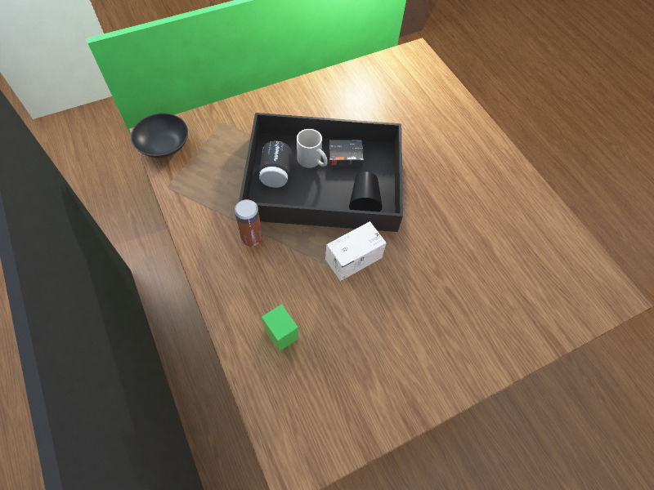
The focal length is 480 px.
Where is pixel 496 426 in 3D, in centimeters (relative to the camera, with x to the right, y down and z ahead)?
(60.7, 65.0, 171.9)

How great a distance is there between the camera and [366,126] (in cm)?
132.1

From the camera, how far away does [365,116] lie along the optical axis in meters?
1.421

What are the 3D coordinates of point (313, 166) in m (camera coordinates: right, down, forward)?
(-0.037, -0.215, 1.313)

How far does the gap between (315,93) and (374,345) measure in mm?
796

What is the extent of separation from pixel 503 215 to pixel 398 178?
0.982ft

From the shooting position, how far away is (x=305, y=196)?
126.9 centimetres

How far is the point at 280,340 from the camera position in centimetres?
101.2

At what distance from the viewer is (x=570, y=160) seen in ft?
7.662

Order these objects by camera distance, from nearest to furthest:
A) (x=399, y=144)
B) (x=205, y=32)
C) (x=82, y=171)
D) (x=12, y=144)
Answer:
1. (x=12, y=144)
2. (x=399, y=144)
3. (x=205, y=32)
4. (x=82, y=171)

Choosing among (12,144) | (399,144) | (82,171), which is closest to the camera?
(12,144)

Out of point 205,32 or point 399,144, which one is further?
point 205,32

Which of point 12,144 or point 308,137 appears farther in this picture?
point 308,137

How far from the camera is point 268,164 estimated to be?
48.03 inches

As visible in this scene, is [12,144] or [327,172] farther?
[327,172]

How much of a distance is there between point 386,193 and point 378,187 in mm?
74

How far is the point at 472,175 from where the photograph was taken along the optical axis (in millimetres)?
1330

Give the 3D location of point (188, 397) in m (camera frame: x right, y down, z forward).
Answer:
(-0.498, 0.547, 1.727)

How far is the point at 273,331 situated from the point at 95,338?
0.400m

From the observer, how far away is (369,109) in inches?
56.55

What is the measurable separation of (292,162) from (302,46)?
50.8cm

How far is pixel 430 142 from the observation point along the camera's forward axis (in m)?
1.382

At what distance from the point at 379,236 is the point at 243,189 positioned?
1.165 ft
